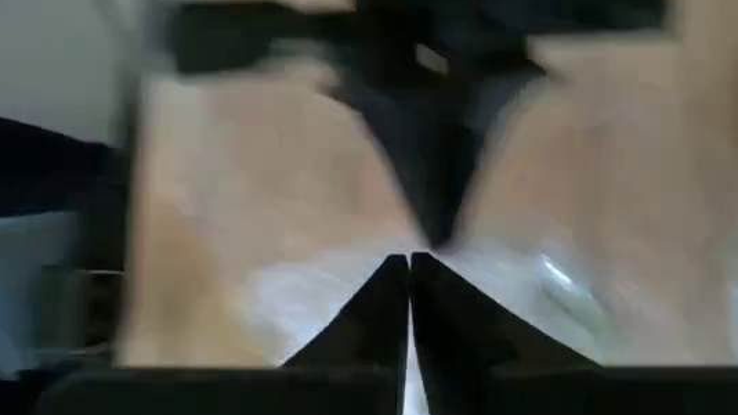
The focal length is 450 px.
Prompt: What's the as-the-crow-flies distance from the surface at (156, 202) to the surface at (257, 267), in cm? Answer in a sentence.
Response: From the surface at (156, 202) to the surface at (257, 267) it is 7.7 centimetres.

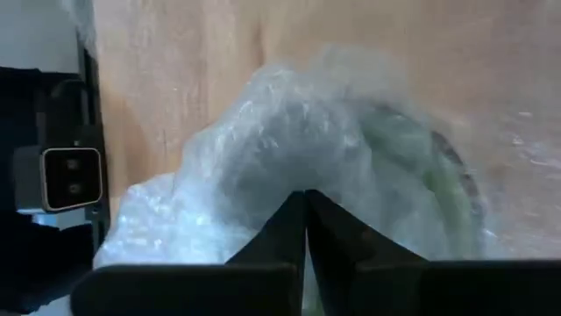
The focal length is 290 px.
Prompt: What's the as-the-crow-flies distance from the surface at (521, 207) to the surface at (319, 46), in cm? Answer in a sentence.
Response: From the surface at (521, 207) to the surface at (319, 46) it is 16.4 centimetres.

